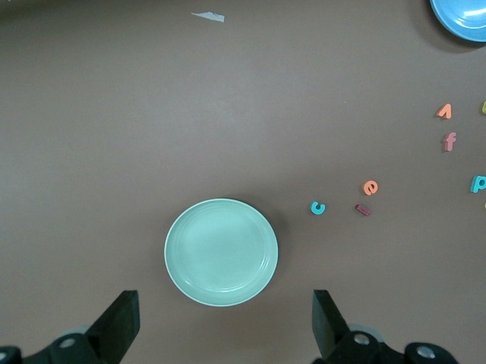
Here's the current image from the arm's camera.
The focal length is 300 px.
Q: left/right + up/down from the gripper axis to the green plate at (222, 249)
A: 0.032 meters to the left; 0.086 meters down
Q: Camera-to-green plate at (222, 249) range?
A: 0.532 meters
